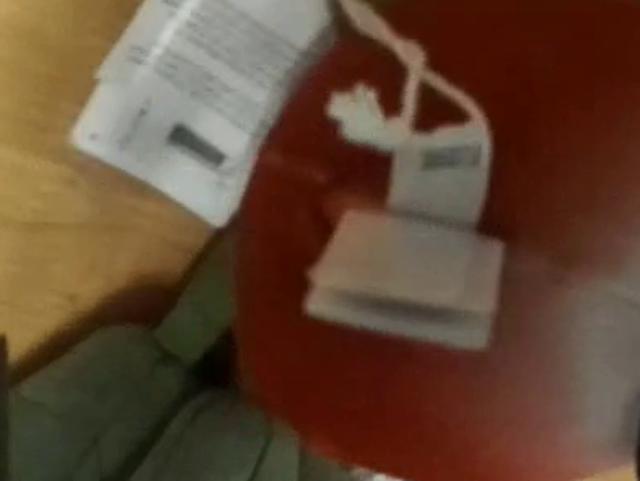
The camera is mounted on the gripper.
What depth would a depth sensor at the camera report for the spot at column 337, row 295 in cm? Tell me briefly.
Answer:
The camera is 15.8 cm from the spot at column 337, row 295.
Give me the range from the camera to the spot at column 171, row 25. I need it in cm. Tell me briefly.
Answer:
Approximately 19.5 cm.
Tell me how far into the scene the spot at column 313, row 344 sits, measured from the camera. I need it in cm. Tell me briefly.
Answer:
Its depth is about 16.8 cm.
